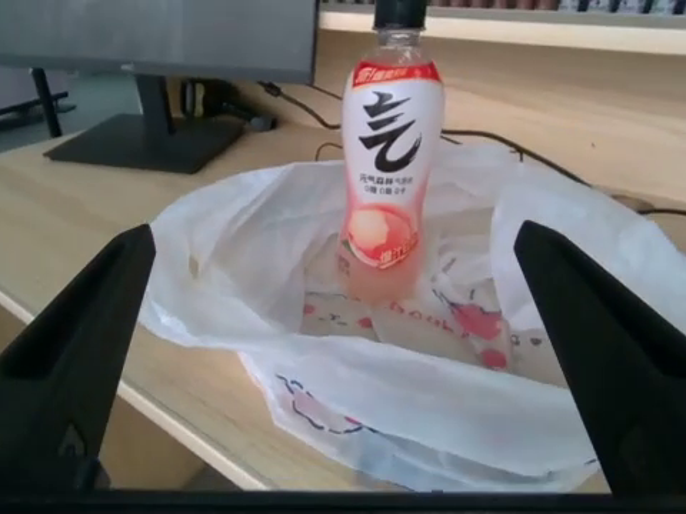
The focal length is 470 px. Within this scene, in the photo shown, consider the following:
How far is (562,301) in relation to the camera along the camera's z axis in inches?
4.13

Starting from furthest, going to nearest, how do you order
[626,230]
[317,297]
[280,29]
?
[280,29] > [317,297] > [626,230]

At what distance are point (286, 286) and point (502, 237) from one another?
162 millimetres

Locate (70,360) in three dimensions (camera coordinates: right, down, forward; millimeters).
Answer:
(-45, 17, 73)

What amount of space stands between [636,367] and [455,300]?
273 millimetres

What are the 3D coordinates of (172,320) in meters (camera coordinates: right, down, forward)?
(-0.100, 0.037, 0.266)

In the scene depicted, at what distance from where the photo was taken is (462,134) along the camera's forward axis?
61.7cm

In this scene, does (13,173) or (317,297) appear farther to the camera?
(13,173)

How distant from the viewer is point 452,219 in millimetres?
386

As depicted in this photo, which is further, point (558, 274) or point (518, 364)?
point (518, 364)

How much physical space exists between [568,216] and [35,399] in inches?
11.89

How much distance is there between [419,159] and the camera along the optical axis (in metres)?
0.314

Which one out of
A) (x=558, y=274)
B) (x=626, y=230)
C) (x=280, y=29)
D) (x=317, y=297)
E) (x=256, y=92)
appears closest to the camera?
(x=558, y=274)

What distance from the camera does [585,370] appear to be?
97 mm

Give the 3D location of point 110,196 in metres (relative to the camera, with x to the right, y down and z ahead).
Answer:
(-0.265, -0.069, 0.513)

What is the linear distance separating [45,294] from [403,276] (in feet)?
0.940

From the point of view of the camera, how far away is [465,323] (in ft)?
1.113

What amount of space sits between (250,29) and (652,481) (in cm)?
57.4

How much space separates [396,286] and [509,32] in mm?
262

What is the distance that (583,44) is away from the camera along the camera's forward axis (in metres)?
0.411

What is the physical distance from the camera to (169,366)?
0.312 m

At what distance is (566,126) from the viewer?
1.819 feet

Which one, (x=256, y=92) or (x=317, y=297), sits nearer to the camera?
(x=317, y=297)
